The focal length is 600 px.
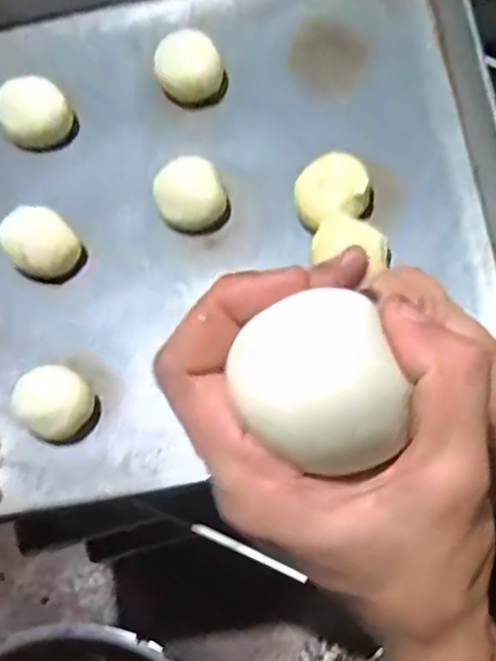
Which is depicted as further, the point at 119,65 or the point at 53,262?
the point at 119,65

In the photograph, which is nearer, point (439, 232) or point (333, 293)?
point (333, 293)

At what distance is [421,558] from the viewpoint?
16.7cm

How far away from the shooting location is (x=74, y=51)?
0.612 m

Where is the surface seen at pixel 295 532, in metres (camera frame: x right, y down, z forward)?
(0.014, 0.060, 0.169)

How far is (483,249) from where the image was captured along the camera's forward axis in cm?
48.3

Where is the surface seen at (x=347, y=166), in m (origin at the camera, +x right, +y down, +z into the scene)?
(0.082, -0.122, 0.514)

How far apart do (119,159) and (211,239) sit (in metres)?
0.112

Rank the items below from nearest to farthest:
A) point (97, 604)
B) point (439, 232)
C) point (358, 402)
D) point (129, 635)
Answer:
point (358, 402) → point (439, 232) → point (129, 635) → point (97, 604)

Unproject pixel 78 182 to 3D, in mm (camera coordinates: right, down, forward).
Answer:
(-136, -113, 572)

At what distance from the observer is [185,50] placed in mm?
573

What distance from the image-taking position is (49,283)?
0.536m

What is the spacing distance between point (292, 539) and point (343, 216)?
36.3 cm

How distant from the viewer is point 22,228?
1.742ft

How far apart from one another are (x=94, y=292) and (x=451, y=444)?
16.19 inches

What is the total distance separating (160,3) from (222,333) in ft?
1.753

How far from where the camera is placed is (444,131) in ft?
1.740

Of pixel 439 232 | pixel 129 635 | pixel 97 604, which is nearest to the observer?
pixel 439 232

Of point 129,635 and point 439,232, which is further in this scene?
point 129,635

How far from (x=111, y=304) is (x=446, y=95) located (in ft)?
1.054

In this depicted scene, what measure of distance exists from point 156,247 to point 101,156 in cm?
10.0

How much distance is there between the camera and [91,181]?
0.572 m

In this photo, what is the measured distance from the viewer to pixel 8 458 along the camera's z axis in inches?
19.11
